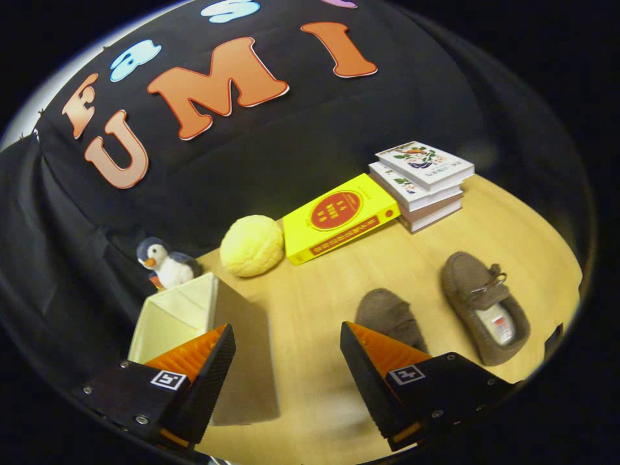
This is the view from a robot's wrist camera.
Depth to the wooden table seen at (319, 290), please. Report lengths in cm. 40.2 cm.
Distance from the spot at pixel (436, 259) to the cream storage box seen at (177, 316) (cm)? 53.9 cm.
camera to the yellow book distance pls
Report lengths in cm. 46.8 cm.
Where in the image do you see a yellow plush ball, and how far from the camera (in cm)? (252, 245), 43.8 cm
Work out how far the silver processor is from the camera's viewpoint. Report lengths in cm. Silver processor not visible.
